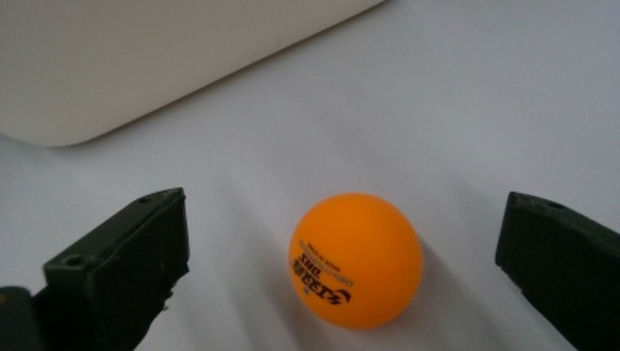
Do you know how wide the orange ball is?
a) 8.7 inches
b) 1.5 inches
c) 2.6 inches
d) 4.8 inches
=> b
What is the distance between the camera and the orange ball?
a) 0.8 inches
b) 1.7 inches
c) 3.3 inches
=> c
